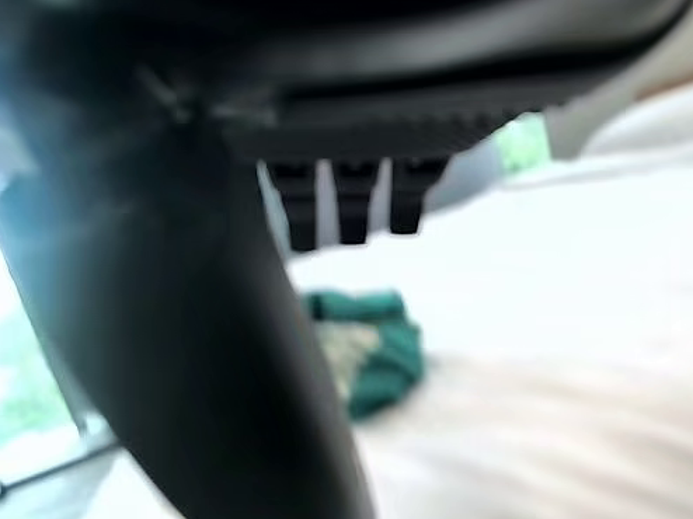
Is point (128, 378) out past 9cm from the camera?
no
Distance of point (164, 299) from the lens?
approximately 6.5cm
Which is farther from the spot the photo was taken from, point (279, 371) or point (675, 508)?
point (675, 508)
What's the depth of point (219, 380) in this frame?
approximately 7.2cm
between point (466, 75) and point (185, 473) which is further from camera
point (185, 473)
In three-dimensional space, how far apart are point (279, 371) and point (219, 380)?
approximately 1.0cm
